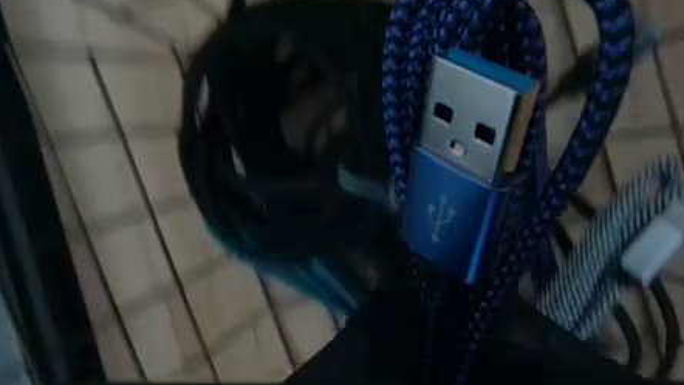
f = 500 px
Prompt: depth from camera for the spot at <232, 245>
Tell me briefly.
Response: Roughly 0.180 metres.

Prompt: 0.08 metres: is the spot at <285, 11> farther than that from the camera? Write 1 for yes and 0 for no.
Response: 1

Prompt: How far is the spot at <113, 305> located from the spot at <232, 245>? Tell me briefly.
Response: Just about 0.090 metres.

Prompt: Are the camera and the spot at <369, 112> separated by more than 0.11 metres? Write 1 for yes and 0 for no.
Response: 1

Prompt: which one is more distant the spot at <296, 260> or the spot at <536, 302>
Answer in a sentence.
Response: The spot at <296, 260>, it's more distant.

Prompt: Distance of the spot at <113, 305> from the lens? Tell me briefly.
Response: Looks like 0.235 metres.

Prompt: Estimate, in the real 3D scene, the distance from the spot at <285, 11> to the spot at <424, 198>. Tell me briefly.
Response: 0.103 metres

